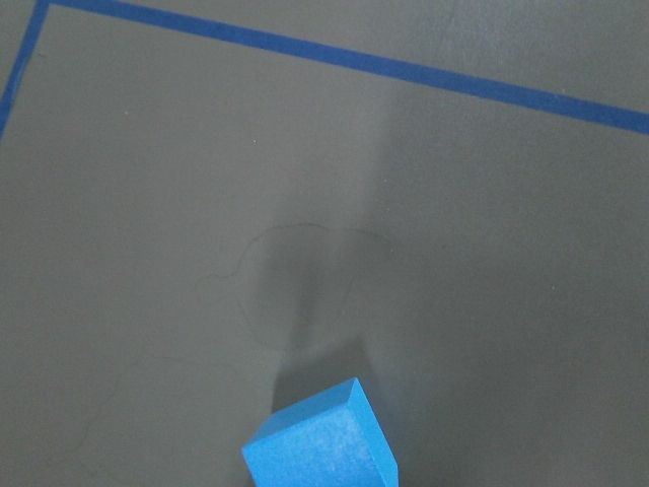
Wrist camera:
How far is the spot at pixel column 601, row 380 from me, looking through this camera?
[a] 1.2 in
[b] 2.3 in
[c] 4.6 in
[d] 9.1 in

[d] 9.1 in

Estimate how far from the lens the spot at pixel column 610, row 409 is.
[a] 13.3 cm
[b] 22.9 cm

[b] 22.9 cm

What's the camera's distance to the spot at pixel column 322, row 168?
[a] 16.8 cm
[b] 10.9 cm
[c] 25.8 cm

[c] 25.8 cm

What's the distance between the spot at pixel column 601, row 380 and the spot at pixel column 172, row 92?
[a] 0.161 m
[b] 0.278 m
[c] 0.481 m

[b] 0.278 m

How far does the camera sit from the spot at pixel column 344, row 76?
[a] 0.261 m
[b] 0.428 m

[a] 0.261 m

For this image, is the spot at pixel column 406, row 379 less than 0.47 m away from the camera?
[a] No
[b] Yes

[b] Yes

